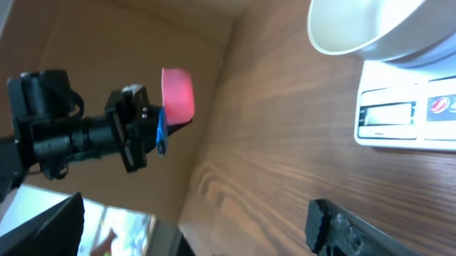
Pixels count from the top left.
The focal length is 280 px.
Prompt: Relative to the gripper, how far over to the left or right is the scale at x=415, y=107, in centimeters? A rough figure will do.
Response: right 20 centimeters

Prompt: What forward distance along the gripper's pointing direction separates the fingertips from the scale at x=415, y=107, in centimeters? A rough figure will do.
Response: 17 centimeters

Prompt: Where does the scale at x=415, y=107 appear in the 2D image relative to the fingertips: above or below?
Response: above

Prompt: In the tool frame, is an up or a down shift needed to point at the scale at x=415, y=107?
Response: down

